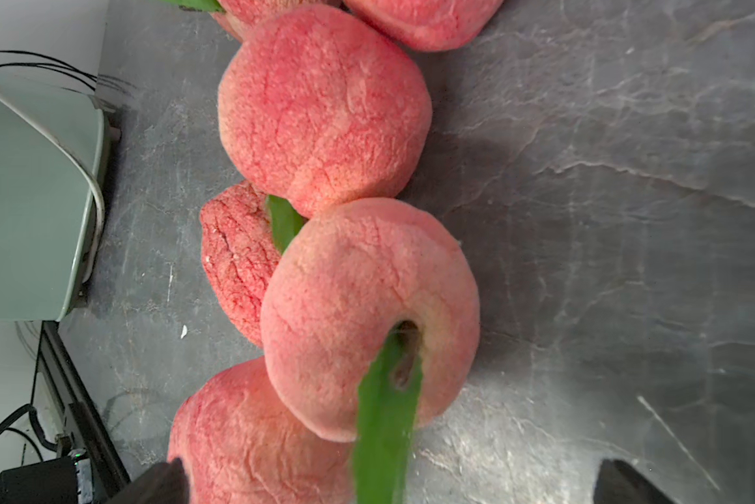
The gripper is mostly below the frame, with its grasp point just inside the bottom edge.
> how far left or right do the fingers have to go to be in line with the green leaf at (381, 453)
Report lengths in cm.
0.3 to the left
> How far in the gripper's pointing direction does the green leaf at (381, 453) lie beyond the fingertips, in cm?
0.8
